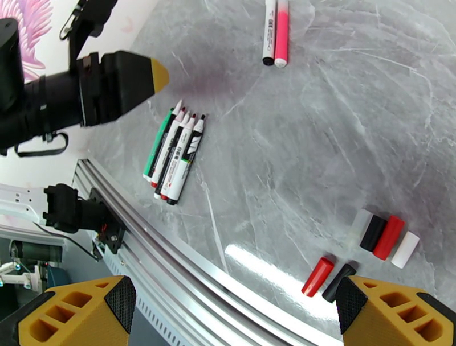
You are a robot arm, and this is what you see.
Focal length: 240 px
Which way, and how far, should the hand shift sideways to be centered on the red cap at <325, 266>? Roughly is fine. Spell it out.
Right: eight centimetres
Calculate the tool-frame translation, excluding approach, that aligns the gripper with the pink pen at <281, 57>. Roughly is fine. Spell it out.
Right: six centimetres, then up: nine centimetres
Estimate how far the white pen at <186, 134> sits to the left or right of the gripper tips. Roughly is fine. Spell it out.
Left: seven centimetres
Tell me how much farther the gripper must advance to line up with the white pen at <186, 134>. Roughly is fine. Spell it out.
Twenty-six centimetres
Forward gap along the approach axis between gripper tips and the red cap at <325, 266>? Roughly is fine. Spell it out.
Eight centimetres
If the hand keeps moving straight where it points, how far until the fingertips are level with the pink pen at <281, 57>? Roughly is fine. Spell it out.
Twenty-five centimetres
